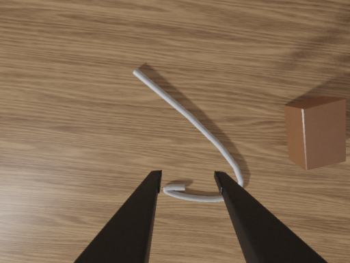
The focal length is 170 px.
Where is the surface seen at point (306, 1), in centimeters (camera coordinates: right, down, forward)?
(11.3, -11.2, 14.8)

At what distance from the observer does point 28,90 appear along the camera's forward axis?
0.166 metres

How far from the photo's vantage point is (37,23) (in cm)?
15.1

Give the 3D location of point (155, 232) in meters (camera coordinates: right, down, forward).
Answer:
(-0.024, 0.123, 0.211)

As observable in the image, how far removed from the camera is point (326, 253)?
22.2cm

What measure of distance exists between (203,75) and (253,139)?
0.084m

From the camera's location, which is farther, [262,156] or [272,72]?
[262,156]

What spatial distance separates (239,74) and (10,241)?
12.96 inches

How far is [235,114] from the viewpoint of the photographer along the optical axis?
174 millimetres

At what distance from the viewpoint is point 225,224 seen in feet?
0.685

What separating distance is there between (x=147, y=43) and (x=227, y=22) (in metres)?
0.073

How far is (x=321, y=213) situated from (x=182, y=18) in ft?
0.863

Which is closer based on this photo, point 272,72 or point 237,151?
point 272,72

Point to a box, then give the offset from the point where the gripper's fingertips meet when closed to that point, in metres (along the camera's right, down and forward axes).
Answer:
(316, 131), offset (0.116, -0.028, 0.035)

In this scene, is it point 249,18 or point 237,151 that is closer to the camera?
point 249,18

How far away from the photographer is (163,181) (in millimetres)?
193

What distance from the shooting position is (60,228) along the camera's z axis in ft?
0.684

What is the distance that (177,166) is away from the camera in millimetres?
188
